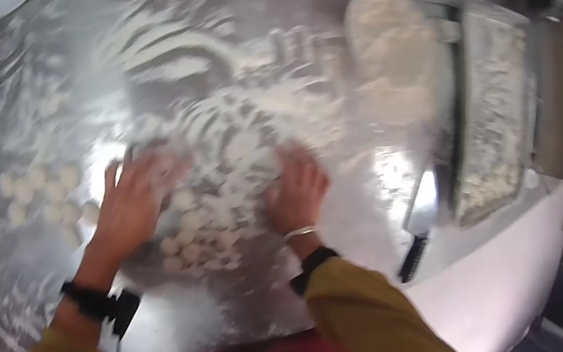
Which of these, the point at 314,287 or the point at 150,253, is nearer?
the point at 314,287

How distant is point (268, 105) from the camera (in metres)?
0.43

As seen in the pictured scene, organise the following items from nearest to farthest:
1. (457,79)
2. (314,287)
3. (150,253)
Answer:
(314,287), (150,253), (457,79)

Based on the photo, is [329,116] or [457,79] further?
[457,79]

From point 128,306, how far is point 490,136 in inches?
32.10

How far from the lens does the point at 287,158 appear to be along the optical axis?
1.434ft

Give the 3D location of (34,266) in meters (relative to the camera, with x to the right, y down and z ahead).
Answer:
(-0.441, 0.175, 0.374)

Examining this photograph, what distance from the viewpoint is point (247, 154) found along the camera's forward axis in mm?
441

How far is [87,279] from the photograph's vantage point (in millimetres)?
288

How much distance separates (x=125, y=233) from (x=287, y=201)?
23.3 centimetres

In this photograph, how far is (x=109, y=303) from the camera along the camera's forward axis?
11.93 inches

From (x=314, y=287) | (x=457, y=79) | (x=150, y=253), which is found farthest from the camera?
(x=457, y=79)

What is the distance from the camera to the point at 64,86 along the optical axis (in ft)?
1.12

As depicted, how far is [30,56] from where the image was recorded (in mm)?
309

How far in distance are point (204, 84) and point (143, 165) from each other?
152mm

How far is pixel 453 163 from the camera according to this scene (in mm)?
574

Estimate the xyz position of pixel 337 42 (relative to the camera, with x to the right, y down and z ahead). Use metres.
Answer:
(0.098, -0.221, 0.448)

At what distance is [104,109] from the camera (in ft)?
1.21

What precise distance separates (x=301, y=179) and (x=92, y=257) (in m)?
0.31

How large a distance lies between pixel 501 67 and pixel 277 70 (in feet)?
1.90

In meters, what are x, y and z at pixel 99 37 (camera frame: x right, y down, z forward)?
(-0.269, -0.209, 0.343)

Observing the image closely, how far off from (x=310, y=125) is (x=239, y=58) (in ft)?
0.50
